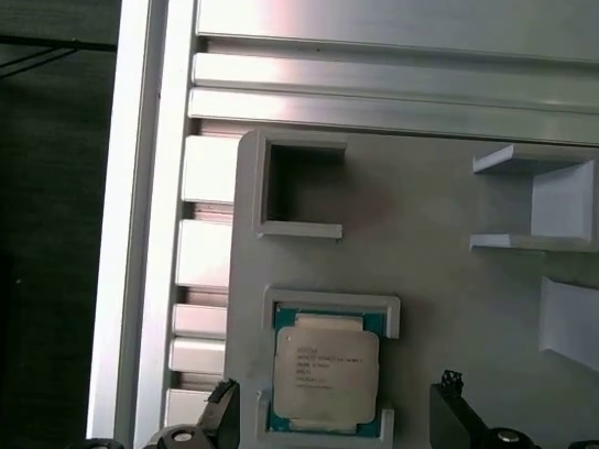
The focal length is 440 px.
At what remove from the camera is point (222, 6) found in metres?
0.21

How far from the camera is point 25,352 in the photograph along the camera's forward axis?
3.479 feet

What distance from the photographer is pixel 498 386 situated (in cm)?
19.4

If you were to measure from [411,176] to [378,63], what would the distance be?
58mm

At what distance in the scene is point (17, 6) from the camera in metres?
1.10

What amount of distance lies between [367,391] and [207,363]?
0.248 feet

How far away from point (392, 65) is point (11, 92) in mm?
1192

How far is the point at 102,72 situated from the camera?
1.07 metres

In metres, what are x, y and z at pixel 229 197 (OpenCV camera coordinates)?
(-0.033, -0.013, 0.206)

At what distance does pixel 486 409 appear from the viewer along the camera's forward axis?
194 mm

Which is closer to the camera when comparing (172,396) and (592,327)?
(592,327)

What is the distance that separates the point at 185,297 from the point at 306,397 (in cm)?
7.4

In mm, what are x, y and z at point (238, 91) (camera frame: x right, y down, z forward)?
(-29, -63, 207)

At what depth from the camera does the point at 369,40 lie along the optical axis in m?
0.20

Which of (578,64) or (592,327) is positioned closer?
(592,327)

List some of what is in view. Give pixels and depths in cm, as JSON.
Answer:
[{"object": "cpu", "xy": [327, 369], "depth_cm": 18.1}]

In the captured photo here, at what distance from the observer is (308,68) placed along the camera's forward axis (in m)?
0.21
